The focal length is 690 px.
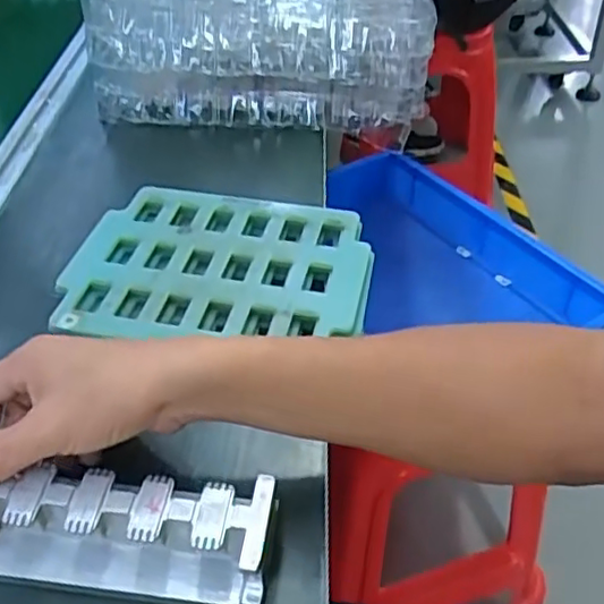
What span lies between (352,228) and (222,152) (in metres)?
0.244

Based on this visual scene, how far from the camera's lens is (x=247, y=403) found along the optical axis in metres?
0.368

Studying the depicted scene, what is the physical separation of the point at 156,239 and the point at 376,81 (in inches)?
11.50

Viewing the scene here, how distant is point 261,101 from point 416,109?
0.168 metres

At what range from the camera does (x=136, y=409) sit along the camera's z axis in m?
0.358

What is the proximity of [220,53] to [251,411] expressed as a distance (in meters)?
0.442

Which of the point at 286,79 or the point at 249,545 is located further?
the point at 286,79

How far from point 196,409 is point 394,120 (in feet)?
1.546

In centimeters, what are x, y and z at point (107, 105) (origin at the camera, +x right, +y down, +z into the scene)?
(-21.5, -21.7, 74.9)

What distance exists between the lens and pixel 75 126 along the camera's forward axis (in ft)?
2.419

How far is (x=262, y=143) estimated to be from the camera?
741mm

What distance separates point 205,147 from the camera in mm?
752

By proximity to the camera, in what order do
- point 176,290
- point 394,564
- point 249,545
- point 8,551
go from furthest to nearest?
1. point 394,564
2. point 176,290
3. point 8,551
4. point 249,545

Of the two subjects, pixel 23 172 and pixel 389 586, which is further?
pixel 389 586

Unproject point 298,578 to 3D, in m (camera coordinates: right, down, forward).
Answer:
(-0.002, 0.146, 0.375)

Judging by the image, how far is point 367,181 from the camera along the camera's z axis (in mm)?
965

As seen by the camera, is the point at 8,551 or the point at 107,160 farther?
the point at 107,160

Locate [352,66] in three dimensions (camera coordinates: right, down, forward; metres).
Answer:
(0.052, -0.239, 0.684)

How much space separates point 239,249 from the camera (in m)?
0.554

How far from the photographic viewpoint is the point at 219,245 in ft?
1.828

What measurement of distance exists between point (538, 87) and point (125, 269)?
2088 millimetres

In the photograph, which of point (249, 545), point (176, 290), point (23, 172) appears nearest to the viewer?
point (249, 545)

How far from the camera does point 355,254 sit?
54.7 cm
